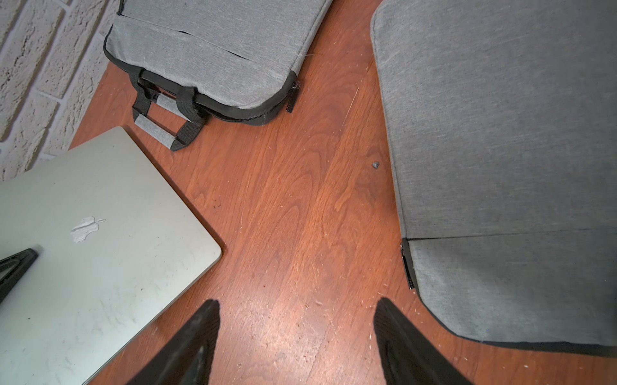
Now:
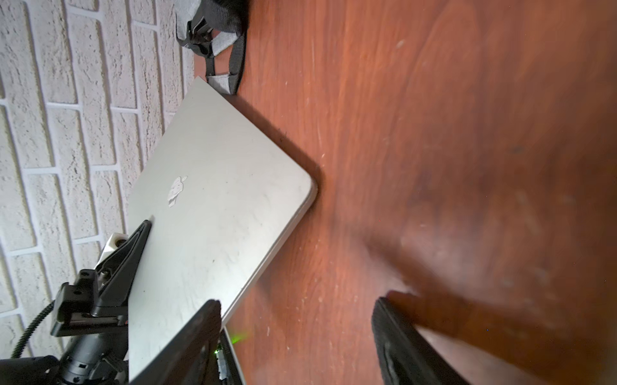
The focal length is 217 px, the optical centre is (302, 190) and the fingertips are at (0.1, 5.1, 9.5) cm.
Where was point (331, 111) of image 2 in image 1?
[250, 211]
